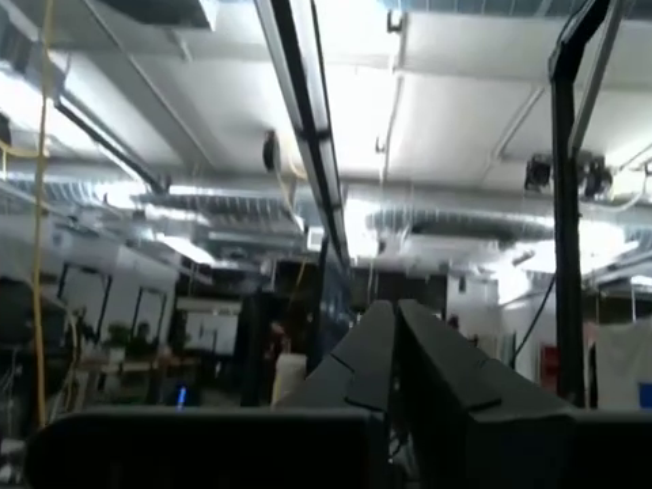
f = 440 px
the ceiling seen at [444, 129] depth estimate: 345 cm.
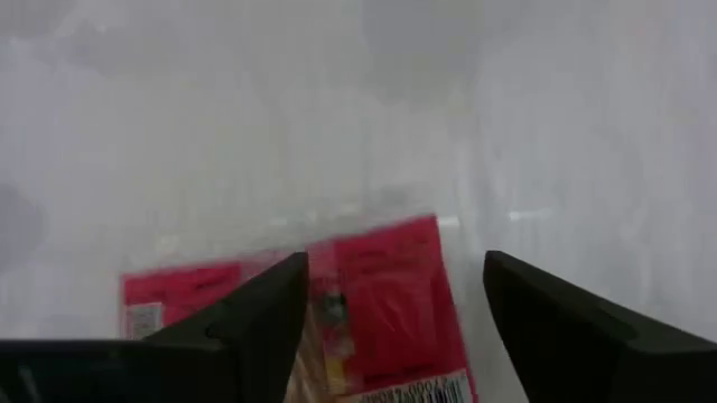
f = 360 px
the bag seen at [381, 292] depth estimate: 11 cm.
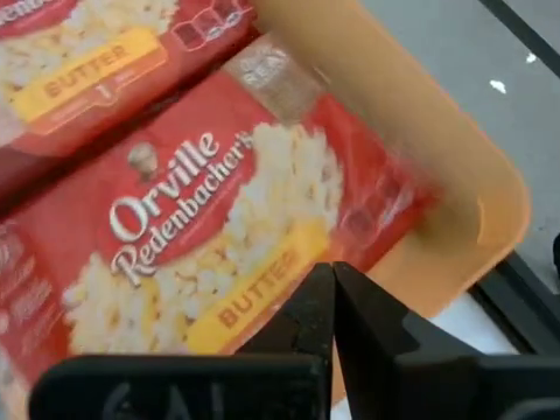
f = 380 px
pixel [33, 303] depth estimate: 14 cm.
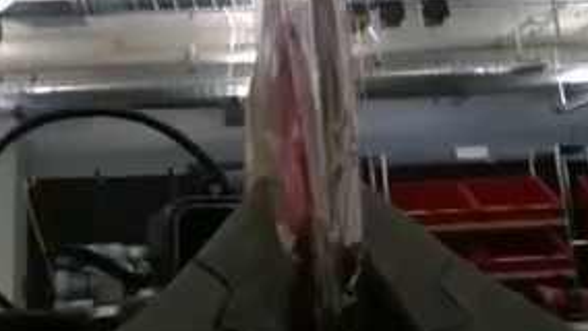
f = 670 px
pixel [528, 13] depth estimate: 477 cm.
